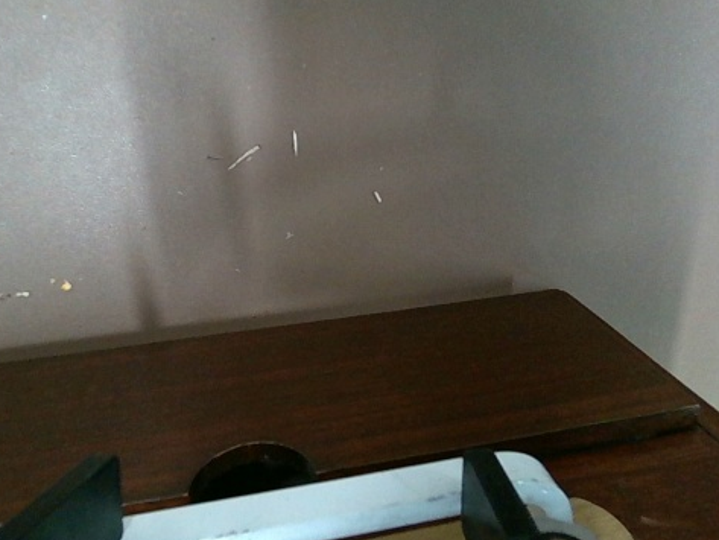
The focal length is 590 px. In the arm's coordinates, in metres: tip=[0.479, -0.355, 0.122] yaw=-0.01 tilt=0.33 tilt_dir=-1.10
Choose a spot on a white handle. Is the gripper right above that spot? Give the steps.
White handle: at (321, 510)
Spot straight below the gripper: (288, 463)
Offset right in the picture ≈ 0.006 m
Offset up in the picture ≈ 0.001 m
Picture right, in the arm's axes = (cos(yaw), sin(yaw)) = (cos(-0.01), sin(-0.01)) = (1.000, -0.010)
Picture up, in the arm's axes = (-sin(yaw), cos(yaw)) = (0.010, 1.000)
Move = offset right × picture right + offset up × picture up = 0.006 × (1.000, -0.010) + 0.001 × (0.010, 1.000) = (0.006, 0.001) m
Target = tip + move = (0.479, -0.355) + (0.006, 0.001) = (0.485, -0.354) m
Length of the move = √(0.006² + 0.001²) = 0.006 m
Lined up (within 0.02 m)? 0.006 < 0.02, so yes
